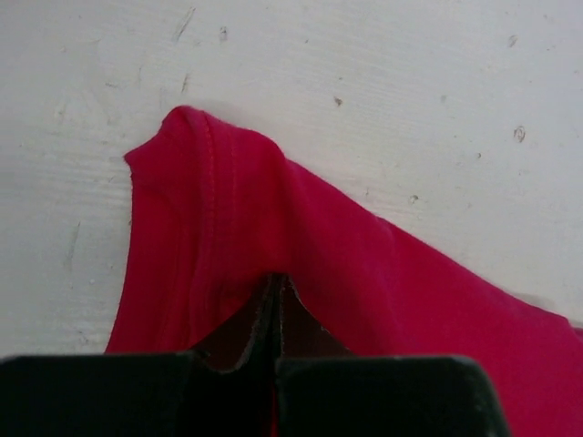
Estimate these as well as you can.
* **estimated 3D distance, the surface at column 264, row 131 to the surface at column 72, row 110:** 75 millimetres
* **depth to the surface at column 526, row 154:** 186 millimetres
* **Euclidean the surface at column 297, row 230–the surface at column 229, row 264:** 31 millimetres
* **depth of the surface at column 264, row 131:** 153 millimetres
* **lens-to-surface at column 499, row 136 distance:** 181 millimetres
* **measured depth of the surface at column 229, row 264:** 142 millimetres
* **the surface at column 481, row 28 camera distance:** 176 millimetres
* **depth of the surface at column 297, row 230:** 148 millimetres
